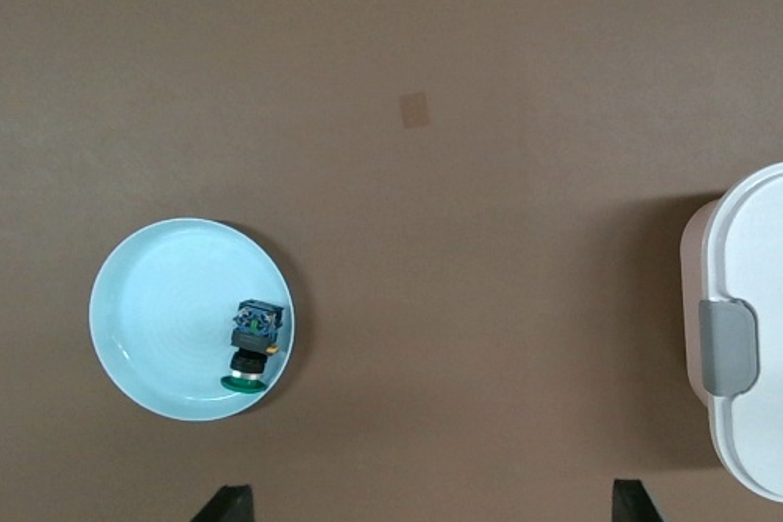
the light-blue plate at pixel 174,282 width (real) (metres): 0.18
